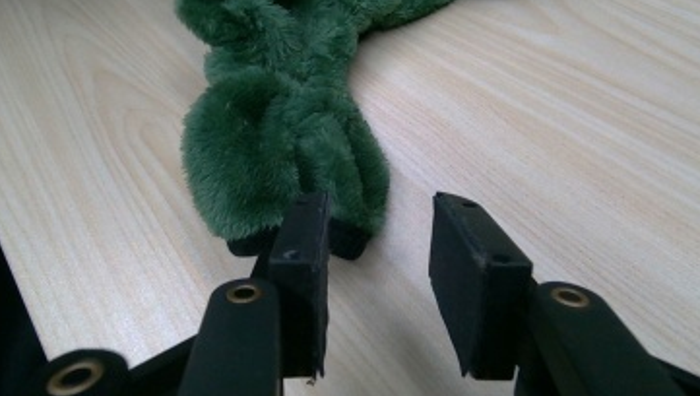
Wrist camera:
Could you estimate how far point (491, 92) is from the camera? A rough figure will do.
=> 18 cm
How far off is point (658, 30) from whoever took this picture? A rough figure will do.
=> 19 cm
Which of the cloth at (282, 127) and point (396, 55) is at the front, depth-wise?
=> The cloth at (282, 127)
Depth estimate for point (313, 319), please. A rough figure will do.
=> 7 cm
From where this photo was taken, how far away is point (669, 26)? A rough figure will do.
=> 19 cm
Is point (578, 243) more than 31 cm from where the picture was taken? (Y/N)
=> N
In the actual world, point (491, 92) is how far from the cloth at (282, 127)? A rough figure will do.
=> 9 cm
